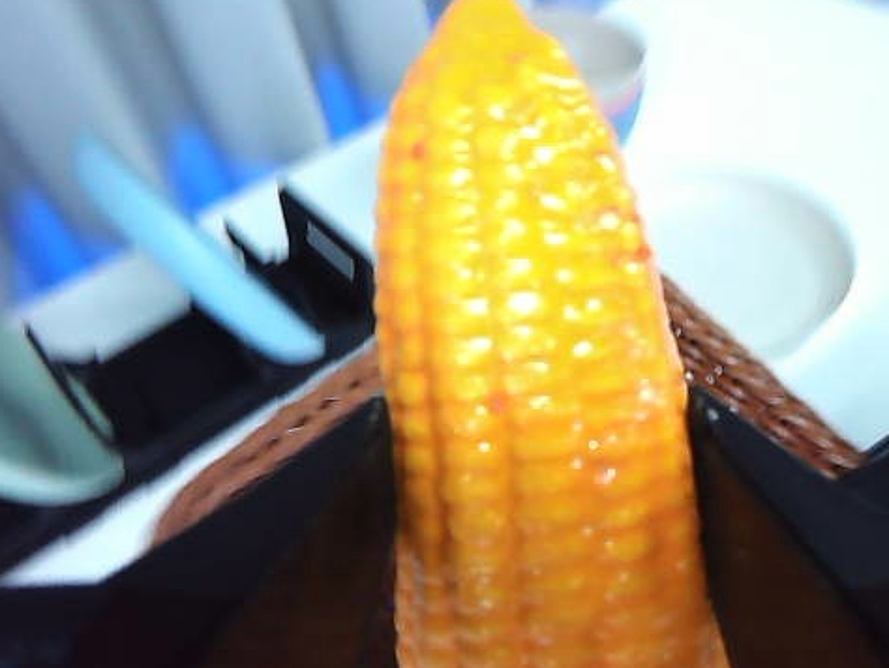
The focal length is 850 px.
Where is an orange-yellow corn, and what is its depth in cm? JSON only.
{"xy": [529, 359], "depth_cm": 11.0}
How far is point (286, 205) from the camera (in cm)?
63.5
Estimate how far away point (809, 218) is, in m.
0.668
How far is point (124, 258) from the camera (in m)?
0.704
